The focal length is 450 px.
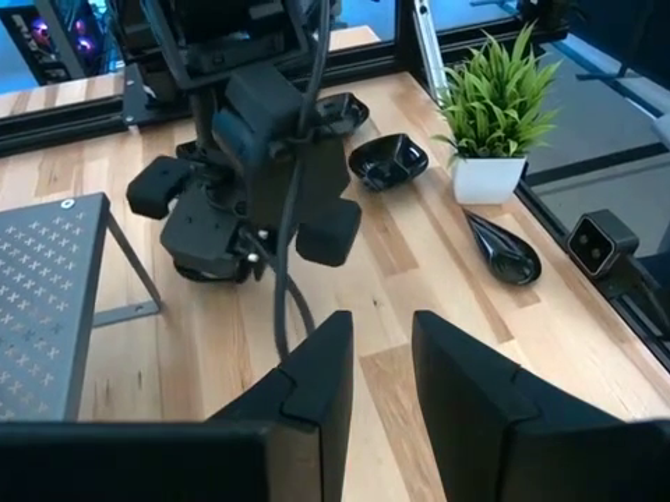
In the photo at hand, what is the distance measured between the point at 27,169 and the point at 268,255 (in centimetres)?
45.3

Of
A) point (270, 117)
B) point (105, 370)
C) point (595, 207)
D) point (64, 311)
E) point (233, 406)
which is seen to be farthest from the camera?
point (595, 207)

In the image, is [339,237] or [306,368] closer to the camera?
[306,368]

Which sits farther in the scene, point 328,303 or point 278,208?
point 328,303

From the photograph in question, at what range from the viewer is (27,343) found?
0.822 ft

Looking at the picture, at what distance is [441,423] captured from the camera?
8.3cm

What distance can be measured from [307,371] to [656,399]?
1.232 feet

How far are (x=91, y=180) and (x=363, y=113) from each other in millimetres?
351

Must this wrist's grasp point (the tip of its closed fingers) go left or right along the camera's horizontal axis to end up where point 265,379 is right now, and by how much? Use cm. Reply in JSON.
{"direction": "left", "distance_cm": 2.3}

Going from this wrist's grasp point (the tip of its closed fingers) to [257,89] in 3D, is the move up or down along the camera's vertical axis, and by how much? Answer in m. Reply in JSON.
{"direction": "up", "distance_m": 0.103}

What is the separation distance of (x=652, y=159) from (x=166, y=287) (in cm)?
192.6

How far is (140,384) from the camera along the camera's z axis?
376mm

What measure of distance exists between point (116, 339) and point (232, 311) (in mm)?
104

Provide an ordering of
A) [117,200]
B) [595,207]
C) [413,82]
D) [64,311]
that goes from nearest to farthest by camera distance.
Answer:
1. [64,311]
2. [117,200]
3. [413,82]
4. [595,207]

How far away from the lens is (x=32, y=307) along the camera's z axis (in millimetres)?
267

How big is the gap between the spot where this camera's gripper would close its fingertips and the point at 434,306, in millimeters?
309

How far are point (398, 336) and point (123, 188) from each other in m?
0.378

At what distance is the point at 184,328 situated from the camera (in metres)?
0.409

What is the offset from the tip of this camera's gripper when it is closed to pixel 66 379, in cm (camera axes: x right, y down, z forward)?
(-15.2, 4.7, 12.6)

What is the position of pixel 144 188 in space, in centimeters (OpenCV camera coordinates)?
(-15.0, -4.9, 35.8)

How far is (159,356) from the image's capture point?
0.392 metres

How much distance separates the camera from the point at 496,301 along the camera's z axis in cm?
40.5

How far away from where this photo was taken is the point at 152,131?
62.3 centimetres

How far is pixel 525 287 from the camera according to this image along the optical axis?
0.412m

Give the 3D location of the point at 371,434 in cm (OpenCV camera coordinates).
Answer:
(2.8, 13.7, 33.5)

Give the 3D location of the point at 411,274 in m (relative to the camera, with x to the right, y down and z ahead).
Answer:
(0.073, 0.022, 0.433)

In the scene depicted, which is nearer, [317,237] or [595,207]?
[317,237]
